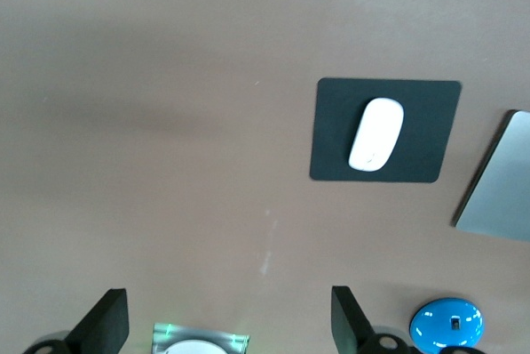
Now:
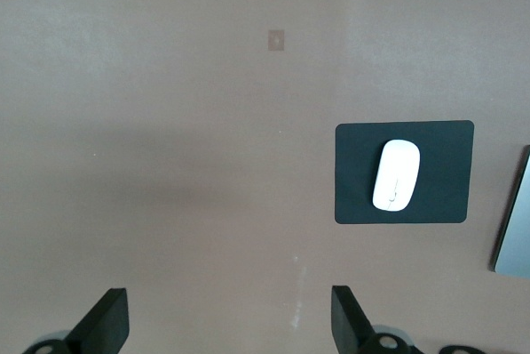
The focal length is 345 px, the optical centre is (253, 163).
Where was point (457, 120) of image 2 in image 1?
[446, 80]
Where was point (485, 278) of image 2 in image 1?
[445, 233]
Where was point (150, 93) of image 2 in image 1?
[108, 31]
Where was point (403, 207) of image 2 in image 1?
[379, 168]
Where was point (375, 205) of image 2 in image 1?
[350, 164]
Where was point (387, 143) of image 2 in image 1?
[371, 101]
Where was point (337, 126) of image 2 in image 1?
[320, 80]
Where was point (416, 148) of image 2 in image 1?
[401, 107]
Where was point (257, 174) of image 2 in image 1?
[230, 128]
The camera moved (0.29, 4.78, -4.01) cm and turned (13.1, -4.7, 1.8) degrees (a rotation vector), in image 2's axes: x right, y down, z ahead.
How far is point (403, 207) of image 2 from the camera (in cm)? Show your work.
In image 1: (379, 168)
Lens distortion: small
With the camera's turn undone = (379, 168) rotated by (-13.1, 4.7, -1.8) degrees = (418, 245)
Shift in y = 245 - 207 = 38 px
Pixels from centre = 245 - 163 = 82 px
Depth = (focal length · move down - pixels from centre · move ahead) / shift = (345 · 4.78 - 82 · (-4.01)) / 38 = (1649.1 - (-328.82)) / 38 = 1977.92 / 38 = 52.1 cm
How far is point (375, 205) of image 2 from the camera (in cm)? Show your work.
In image 1: (350, 164)
Lens distortion: small
With the camera's turn undone = (350, 164) rotated by (-13.1, 4.7, -1.8) degrees = (386, 242)
Shift in y = 242 - 205 = 37 px
Pixels from centre = 242 - 163 = 79 px
Depth = (focal length · move down - pixels from centre · move ahead) / shift = (345 · 4.78 - 79 · (-4.01)) / 37 = (1649.1 - (-316.79)) / 37 = 1965.89 / 37 = 53.1 cm
